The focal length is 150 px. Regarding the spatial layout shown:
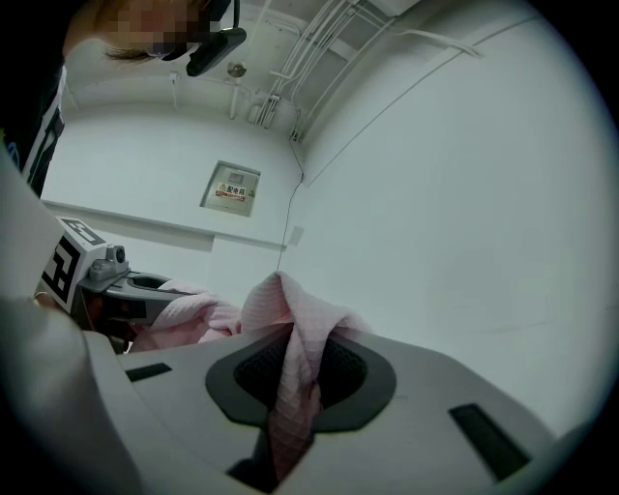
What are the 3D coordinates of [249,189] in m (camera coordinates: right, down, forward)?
(-0.585, -0.589, 1.321)

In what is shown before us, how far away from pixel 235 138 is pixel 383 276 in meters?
1.918

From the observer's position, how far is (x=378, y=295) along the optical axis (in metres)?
0.581

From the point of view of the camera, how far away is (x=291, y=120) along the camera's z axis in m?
1.444

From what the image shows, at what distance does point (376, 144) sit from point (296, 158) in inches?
47.04

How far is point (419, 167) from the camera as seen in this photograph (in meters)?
0.474

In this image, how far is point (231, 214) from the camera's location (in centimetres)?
118.9

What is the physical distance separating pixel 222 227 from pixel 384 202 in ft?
3.948

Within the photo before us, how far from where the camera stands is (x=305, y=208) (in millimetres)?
1397

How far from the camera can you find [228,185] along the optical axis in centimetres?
123.8

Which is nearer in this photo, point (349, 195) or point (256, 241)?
point (349, 195)

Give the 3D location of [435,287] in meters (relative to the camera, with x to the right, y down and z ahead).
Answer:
(0.420, 0.129, 0.383)

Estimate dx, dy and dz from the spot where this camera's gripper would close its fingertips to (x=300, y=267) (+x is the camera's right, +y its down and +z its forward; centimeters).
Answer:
(-6.5, 11.1, 116.2)

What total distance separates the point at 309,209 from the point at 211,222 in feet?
2.869

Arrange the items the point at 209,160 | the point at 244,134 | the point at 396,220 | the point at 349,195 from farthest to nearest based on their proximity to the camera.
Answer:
1. the point at 244,134
2. the point at 209,160
3. the point at 349,195
4. the point at 396,220

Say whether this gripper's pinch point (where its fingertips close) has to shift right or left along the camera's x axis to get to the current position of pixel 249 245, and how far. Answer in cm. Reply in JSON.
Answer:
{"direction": "left", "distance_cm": 52.8}

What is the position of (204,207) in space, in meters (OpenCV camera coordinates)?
(-0.916, -0.365, 1.102)

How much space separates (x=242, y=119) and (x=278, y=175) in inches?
38.66

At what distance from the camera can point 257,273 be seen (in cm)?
125.3

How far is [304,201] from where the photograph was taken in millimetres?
1437

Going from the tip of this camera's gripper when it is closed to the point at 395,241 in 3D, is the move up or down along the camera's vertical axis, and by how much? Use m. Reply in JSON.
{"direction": "up", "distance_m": 0.084}

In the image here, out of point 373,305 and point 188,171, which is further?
point 188,171

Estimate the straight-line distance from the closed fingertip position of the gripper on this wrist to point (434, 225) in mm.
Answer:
562

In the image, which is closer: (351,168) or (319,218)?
(351,168)

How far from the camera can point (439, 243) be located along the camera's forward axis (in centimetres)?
39.4

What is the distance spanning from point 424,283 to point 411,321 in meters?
0.144

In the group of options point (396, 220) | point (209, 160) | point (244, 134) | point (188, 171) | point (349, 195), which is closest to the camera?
point (396, 220)
